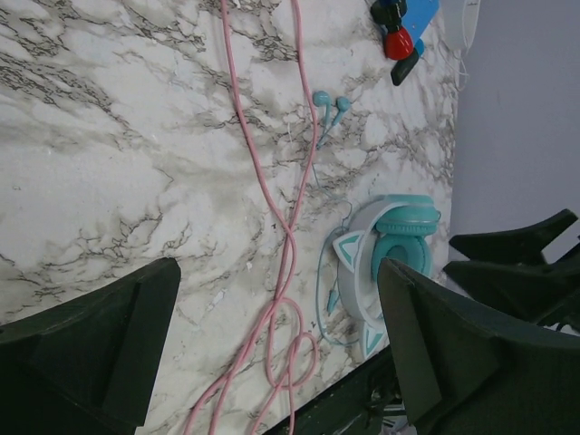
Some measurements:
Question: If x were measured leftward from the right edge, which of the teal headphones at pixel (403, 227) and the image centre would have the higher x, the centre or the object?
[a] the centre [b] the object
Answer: [a] the centre

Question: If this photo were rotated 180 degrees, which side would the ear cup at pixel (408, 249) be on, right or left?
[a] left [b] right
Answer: [a] left

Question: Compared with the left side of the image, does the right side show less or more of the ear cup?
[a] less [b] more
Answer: [b] more

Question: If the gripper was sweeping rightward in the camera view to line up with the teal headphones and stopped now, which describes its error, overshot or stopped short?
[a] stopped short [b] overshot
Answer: [a] stopped short

